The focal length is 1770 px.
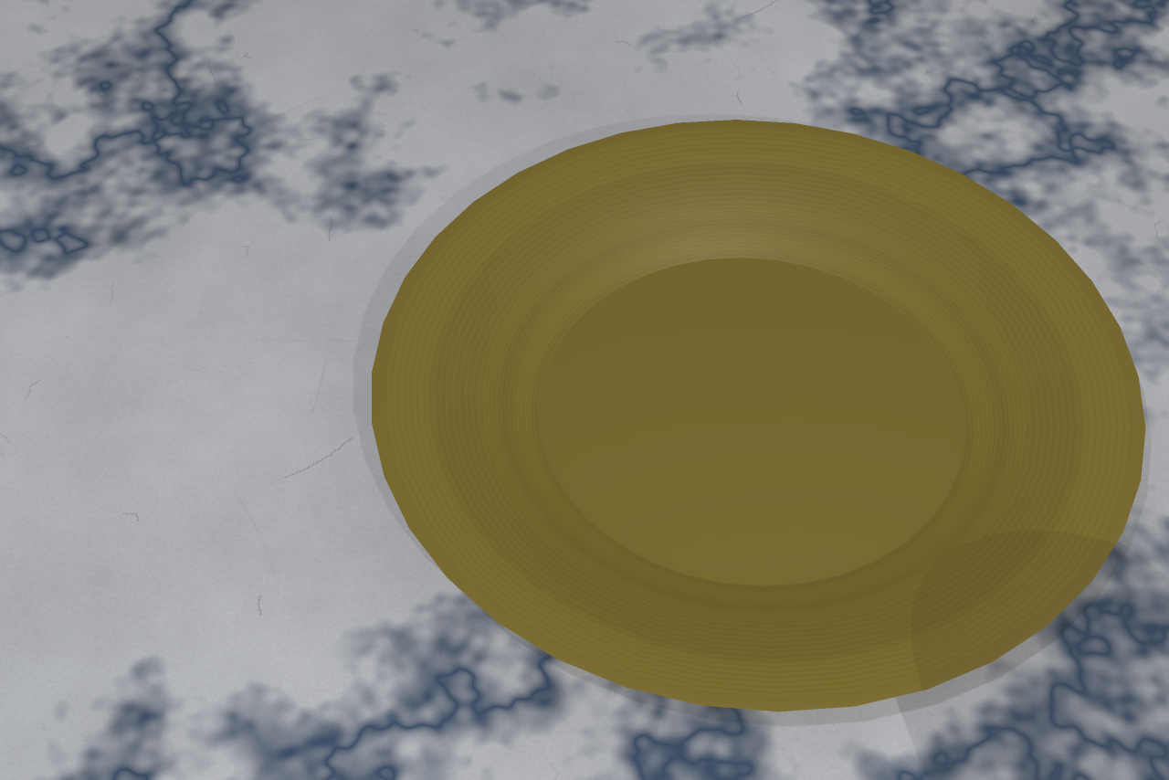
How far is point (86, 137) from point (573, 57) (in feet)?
0.452

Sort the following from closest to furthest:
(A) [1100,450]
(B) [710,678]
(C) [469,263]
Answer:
(B) [710,678] → (A) [1100,450] → (C) [469,263]

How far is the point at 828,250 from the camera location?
0.448 m

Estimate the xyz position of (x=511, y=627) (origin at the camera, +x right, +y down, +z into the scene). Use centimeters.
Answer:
(-1.5, 4.9, 36.4)

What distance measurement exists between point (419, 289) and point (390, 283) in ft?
0.085

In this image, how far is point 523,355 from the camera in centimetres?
42.5

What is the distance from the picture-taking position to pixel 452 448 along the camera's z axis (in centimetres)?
39.9

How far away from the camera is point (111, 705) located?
1.217ft

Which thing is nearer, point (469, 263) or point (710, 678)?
point (710, 678)

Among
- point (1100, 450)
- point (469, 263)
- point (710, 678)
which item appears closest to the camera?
point (710, 678)

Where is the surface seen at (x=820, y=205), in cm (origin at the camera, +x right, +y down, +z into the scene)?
(6.0, -4.7, 45.2)

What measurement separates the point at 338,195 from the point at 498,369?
0.271ft

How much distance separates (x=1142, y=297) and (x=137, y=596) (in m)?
0.255

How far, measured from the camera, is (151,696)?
37.2 cm

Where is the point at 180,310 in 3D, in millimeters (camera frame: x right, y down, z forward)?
(-101, -20, 444)

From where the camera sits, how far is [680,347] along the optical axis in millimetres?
430

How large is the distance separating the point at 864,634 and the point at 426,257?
143 mm

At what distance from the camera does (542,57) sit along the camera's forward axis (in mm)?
508

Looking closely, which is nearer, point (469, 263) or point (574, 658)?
point (574, 658)

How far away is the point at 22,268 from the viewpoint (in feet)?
1.487

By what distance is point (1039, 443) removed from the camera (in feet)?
1.318

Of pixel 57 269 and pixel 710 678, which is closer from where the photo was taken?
pixel 710 678

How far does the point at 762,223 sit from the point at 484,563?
12.9 centimetres
